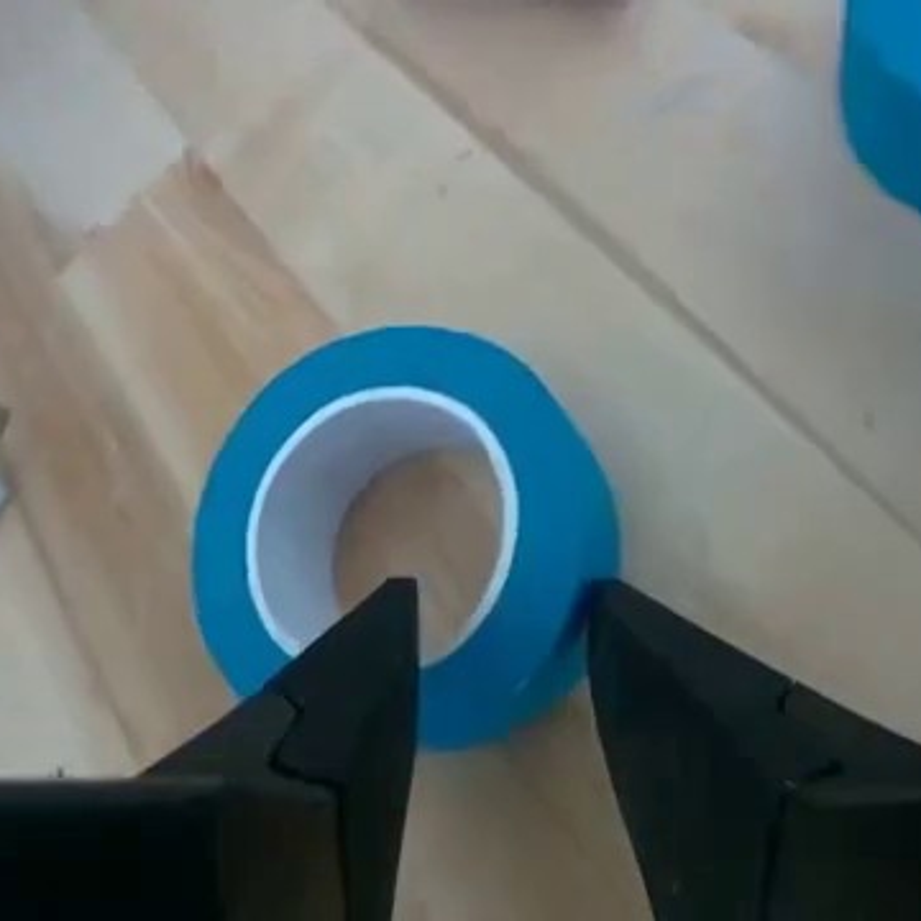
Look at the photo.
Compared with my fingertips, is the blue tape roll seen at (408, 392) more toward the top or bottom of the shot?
top
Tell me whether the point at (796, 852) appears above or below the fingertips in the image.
below
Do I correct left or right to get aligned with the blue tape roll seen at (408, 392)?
left
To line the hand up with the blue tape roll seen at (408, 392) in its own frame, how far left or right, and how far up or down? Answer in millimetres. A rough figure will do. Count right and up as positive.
-14, 24
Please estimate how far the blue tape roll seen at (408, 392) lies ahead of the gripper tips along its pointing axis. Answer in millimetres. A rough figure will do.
22
